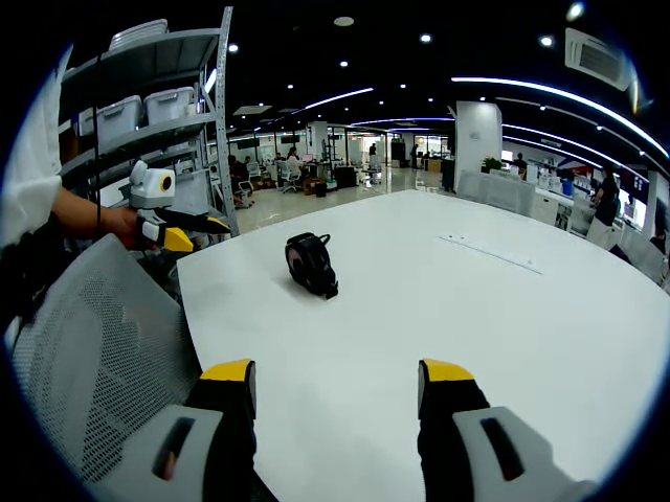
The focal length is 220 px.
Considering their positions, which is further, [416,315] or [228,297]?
[228,297]

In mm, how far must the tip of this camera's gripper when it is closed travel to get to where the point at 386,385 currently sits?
109

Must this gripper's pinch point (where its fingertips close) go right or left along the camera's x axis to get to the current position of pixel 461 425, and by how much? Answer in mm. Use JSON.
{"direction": "right", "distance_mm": 34}

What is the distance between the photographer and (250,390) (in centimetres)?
8.1

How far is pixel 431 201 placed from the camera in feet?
3.016

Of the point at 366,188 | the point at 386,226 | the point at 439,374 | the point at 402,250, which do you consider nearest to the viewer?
the point at 439,374

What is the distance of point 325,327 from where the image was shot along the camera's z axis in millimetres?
281

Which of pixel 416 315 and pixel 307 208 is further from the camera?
pixel 307 208

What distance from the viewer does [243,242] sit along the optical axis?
0.578 metres

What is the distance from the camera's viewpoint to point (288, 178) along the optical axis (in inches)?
192.16

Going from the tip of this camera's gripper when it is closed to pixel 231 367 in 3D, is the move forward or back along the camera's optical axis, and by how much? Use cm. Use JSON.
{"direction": "back", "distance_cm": 3.6}

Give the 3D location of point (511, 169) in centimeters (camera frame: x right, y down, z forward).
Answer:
(411.4, -210.4, 373.7)

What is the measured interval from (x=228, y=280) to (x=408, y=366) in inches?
13.93

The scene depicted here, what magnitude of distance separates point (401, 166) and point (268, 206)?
369.0cm

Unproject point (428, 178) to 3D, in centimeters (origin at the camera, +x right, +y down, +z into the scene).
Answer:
(234.4, -208.1, 513.9)

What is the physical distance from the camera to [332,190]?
4714mm

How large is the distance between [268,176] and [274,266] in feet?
18.392

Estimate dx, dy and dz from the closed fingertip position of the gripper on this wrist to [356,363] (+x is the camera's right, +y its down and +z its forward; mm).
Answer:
(16, 56, 100)

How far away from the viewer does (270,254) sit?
49.2 centimetres

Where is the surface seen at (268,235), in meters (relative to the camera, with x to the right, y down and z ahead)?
(-0.200, -0.064, 0.606)

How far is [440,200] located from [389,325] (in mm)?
861

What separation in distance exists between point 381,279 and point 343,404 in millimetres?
233

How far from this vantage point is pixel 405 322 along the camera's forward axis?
278 mm

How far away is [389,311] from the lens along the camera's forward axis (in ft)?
0.993

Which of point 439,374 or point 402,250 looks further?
point 402,250

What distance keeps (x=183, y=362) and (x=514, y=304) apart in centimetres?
50.6

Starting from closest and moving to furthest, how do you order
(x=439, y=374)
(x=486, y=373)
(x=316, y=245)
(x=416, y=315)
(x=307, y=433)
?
(x=439, y=374) → (x=307, y=433) → (x=486, y=373) → (x=416, y=315) → (x=316, y=245)
